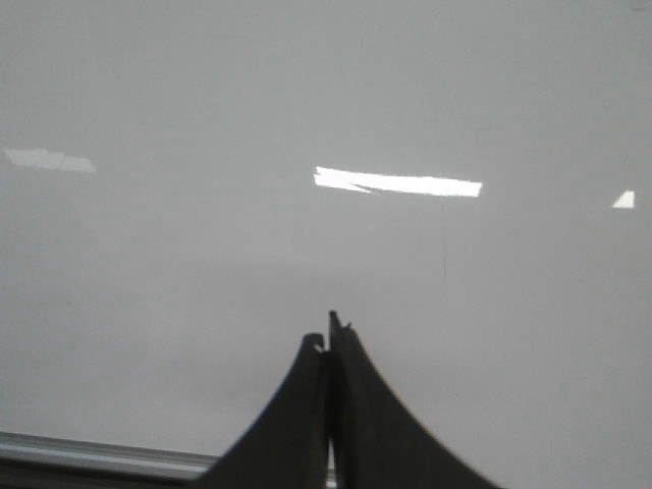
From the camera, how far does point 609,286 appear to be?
13.02 inches

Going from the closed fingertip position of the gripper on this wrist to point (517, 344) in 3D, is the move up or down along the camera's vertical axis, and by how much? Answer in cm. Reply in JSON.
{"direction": "down", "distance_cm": 4.2}

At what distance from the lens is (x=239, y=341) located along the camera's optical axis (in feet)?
1.146

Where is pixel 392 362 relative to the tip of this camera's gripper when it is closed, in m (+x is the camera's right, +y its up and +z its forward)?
(0.044, -0.055, 0.220)

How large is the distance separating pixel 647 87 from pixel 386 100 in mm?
174

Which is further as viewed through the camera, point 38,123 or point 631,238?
point 38,123

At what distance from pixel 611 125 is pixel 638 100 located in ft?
0.082

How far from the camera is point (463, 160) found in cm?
34.4

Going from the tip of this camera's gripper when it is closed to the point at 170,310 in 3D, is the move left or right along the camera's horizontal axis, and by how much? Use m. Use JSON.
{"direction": "left", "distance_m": 0.110}

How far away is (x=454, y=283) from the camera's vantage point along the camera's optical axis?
13.27 inches

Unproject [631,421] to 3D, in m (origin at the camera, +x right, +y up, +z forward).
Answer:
(0.199, -0.122, 0.327)

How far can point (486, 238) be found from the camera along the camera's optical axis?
0.338m

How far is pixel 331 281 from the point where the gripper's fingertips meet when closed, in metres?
0.228

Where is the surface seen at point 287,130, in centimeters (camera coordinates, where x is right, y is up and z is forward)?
(-2.5, 7.3, 35.9)

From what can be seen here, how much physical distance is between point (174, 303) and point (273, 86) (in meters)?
0.170

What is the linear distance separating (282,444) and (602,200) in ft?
1.081

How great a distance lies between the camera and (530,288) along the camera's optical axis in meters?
0.334

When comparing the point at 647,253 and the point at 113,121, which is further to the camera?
the point at 113,121

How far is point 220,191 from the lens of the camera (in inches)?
14.14

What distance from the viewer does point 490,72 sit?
1.143 feet

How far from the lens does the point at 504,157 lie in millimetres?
342

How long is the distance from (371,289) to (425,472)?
279 mm

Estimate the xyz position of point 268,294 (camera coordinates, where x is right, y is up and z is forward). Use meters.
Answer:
(-0.038, -0.043, 0.348)

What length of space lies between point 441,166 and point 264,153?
4.91 inches

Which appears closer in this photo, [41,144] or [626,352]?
[626,352]
